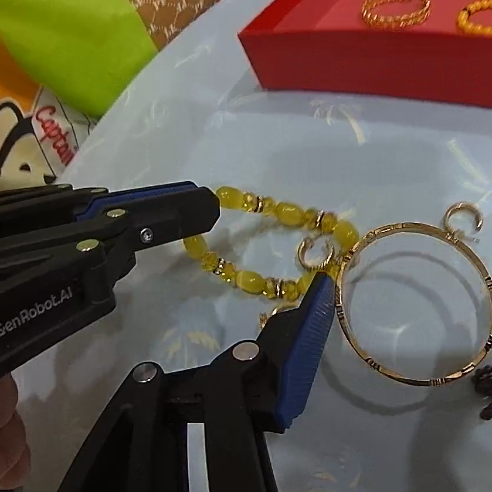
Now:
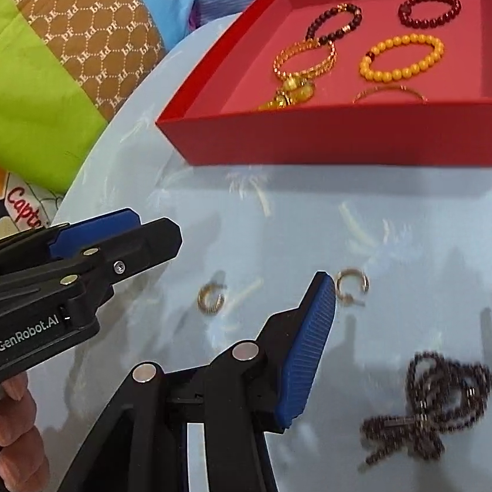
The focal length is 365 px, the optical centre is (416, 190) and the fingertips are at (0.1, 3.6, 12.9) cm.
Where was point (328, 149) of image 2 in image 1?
[438, 84]
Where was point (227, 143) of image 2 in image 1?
[322, 65]
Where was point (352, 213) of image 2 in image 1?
[461, 149]
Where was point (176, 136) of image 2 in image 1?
[256, 52]
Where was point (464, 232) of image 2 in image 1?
out of view
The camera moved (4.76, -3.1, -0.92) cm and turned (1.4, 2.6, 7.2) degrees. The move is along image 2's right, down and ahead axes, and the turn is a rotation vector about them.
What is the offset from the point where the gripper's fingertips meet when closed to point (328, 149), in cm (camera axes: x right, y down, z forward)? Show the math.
Match in image 1: (438, 84)
Lens distortion: small
With the camera's turn undone = (438, 84) rotated by (-1.4, -2.6, -7.2) degrees = (409, 93)
Shift in x = 409 − 328 = 81 px
Pixels from centre = 409 − 416 = -7 px
Depth = (focal length × move right − pixels from centre × move ahead) ÷ shift = (365 × 4.76 − (-7) × (-0.92)) ÷ 81 = (1737.4 − 6.44) ÷ 81 = 1730.96 ÷ 81 = 21.4 cm
Right of the camera ≈ -5.3 cm
Down from the camera ≈ -2.5 cm
From the fingertips = (right, down, depth) − fingertips = (-5.3, -2.5, 21.4) − (0.1, 3.6, 12.9) = (-5.4, -6.1, 8.5) cm
Would closing now pinch that exact spot? no
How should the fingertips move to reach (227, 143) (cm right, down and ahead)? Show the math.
Match in image 1: (322, 65)
Lens distortion: too large to triangulate
Depth ≈ 21.1 cm
Right of the camera ≈ -12.1 cm
Down from the camera ≈ -3.0 cm
From the fingertips = (right, down, depth) − fingertips = (-12.1, -3.0, 21.1) − (0.1, 3.6, 12.9) = (-12.2, -6.6, 8.2) cm
Would closing now pinch that exact spot? no
